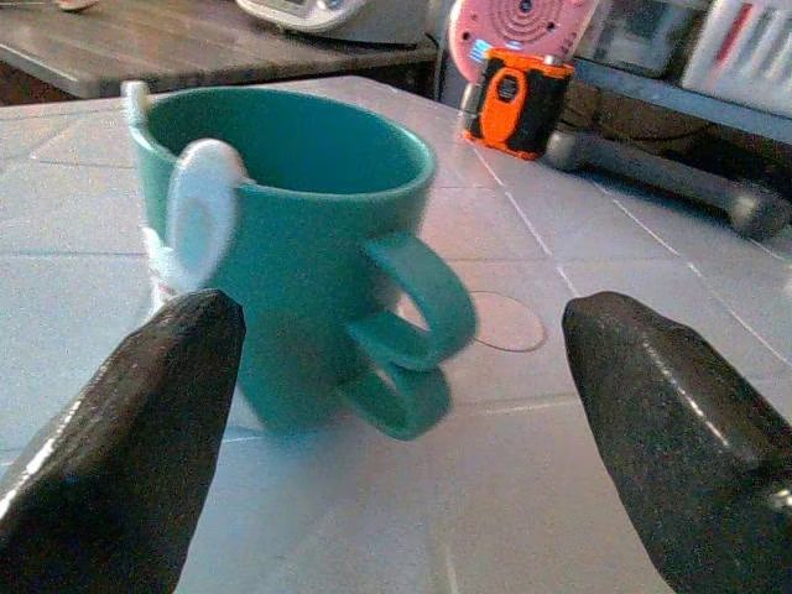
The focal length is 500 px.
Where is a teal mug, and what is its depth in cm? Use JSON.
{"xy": [306, 235], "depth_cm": 11.6}
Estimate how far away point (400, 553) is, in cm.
13.8
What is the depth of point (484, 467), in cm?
16.6
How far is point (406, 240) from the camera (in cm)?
12.8
